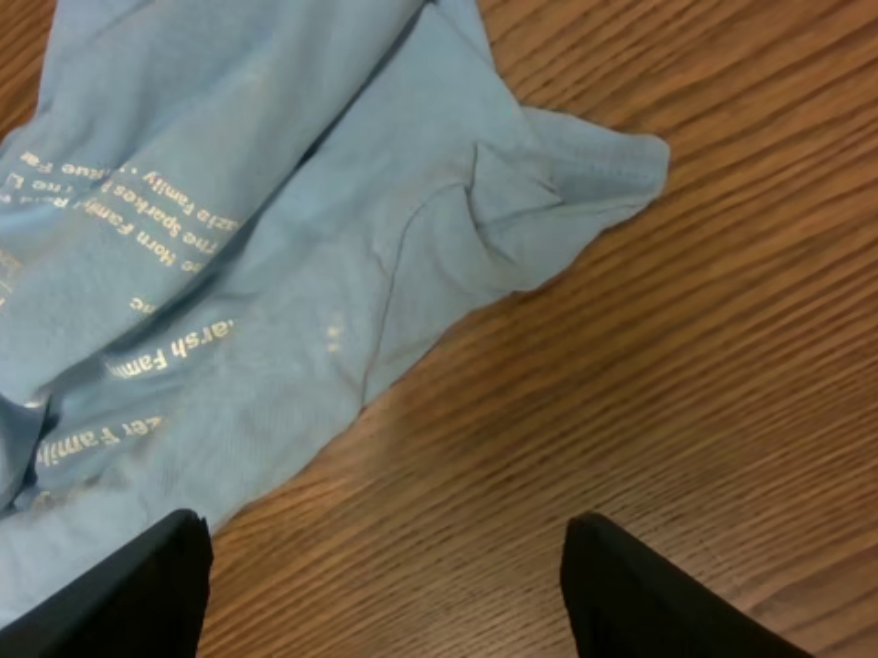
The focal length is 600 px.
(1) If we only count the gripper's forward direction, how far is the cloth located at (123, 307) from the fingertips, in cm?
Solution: about 13.0 centimetres
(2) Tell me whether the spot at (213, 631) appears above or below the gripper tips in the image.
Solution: below
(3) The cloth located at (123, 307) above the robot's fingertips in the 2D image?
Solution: yes
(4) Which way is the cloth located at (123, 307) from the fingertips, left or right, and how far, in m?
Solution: 0.097 metres left
